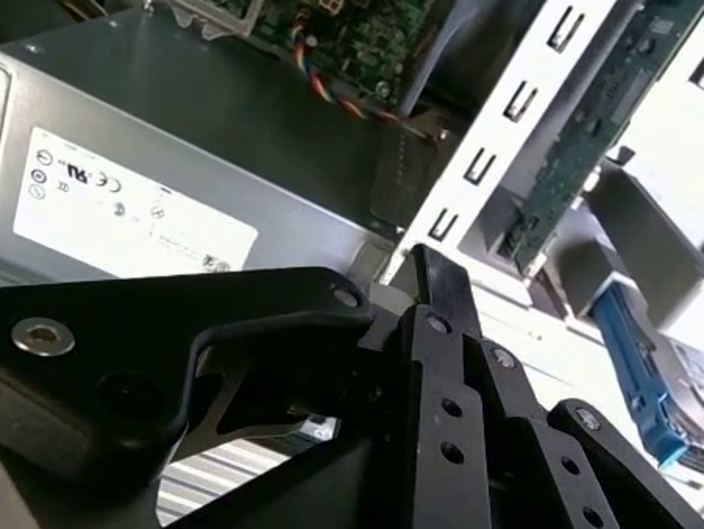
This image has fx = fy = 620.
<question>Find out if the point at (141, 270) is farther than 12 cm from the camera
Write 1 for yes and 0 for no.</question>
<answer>1</answer>
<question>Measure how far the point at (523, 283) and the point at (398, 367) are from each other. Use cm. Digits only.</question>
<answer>19.8</answer>
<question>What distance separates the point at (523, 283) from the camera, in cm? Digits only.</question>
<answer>29.0</answer>
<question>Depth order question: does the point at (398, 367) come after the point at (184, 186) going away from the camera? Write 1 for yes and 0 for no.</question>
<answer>0</answer>
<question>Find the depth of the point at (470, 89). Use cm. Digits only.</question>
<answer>19.2</answer>
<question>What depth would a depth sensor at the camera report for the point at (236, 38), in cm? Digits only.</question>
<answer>31.6</answer>
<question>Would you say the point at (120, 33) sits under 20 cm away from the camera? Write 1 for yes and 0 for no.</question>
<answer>0</answer>
